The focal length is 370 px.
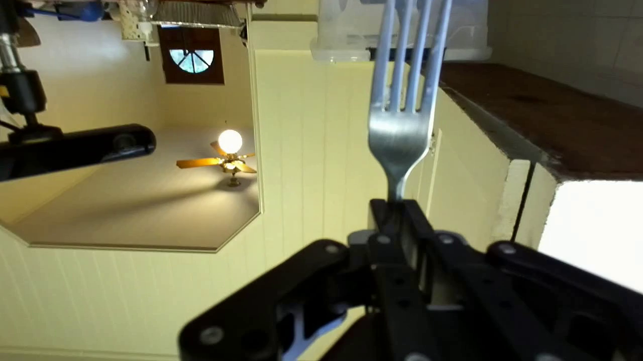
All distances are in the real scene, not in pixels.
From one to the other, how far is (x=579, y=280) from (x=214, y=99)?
441.3cm

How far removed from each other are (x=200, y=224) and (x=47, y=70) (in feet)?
4.787

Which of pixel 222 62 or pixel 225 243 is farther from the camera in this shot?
pixel 222 62

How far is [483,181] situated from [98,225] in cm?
262.6

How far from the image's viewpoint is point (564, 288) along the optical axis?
0.102 meters

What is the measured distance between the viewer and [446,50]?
615 mm

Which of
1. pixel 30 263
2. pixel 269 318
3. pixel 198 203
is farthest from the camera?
pixel 198 203

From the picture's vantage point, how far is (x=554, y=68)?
0.851 metres

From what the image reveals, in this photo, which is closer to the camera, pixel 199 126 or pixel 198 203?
pixel 198 203

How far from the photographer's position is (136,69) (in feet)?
11.893

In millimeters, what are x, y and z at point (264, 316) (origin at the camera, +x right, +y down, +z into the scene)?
(-14, 33, 90)

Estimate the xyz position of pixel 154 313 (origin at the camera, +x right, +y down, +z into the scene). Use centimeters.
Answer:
(-76.4, 59.5, 166.4)

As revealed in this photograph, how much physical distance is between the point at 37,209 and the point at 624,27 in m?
3.247

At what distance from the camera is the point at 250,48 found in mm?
1195

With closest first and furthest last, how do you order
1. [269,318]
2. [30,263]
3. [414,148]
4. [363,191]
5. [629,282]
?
[269,318]
[414,148]
[629,282]
[363,191]
[30,263]

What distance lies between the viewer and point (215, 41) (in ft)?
13.157

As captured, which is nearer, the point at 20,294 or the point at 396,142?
the point at 396,142

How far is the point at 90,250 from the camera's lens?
5.027 ft

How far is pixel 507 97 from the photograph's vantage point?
0.665 meters

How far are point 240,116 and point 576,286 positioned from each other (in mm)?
4356

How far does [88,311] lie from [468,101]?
1821 millimetres

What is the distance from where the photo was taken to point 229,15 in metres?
1.317

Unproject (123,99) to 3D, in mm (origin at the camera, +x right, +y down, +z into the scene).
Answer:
(-1852, -763, 3416)
